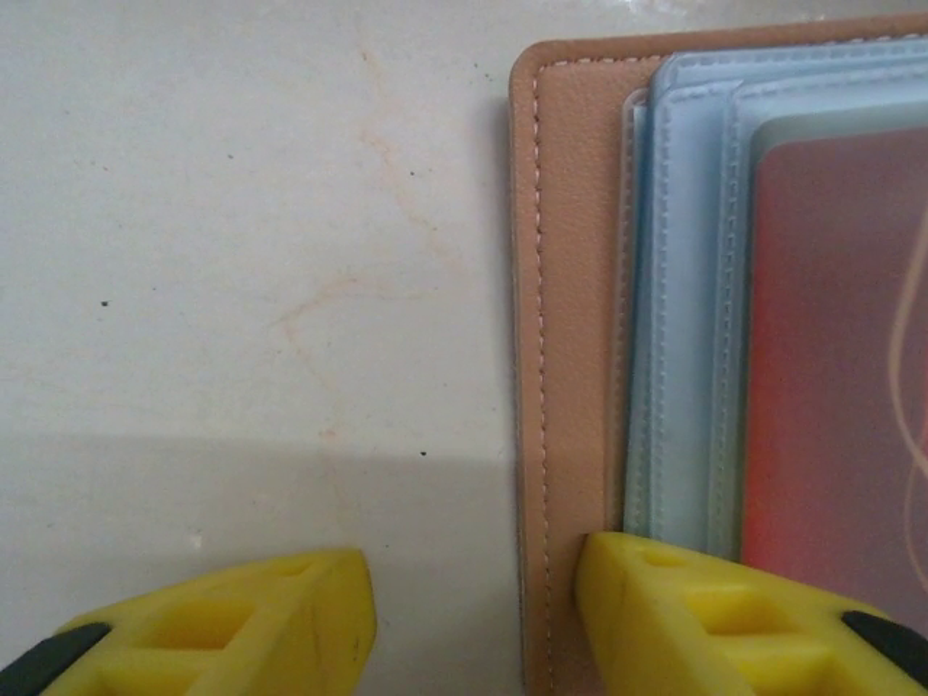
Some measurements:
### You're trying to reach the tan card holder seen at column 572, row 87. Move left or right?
Right.

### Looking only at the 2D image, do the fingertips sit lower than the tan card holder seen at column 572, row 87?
Yes.

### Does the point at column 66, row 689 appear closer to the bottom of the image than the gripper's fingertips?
Yes.

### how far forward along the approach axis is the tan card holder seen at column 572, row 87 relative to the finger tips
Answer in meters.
Around 0.010 m.

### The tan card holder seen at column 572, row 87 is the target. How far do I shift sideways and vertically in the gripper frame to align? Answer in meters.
Right: 0.012 m and up: 0.070 m.

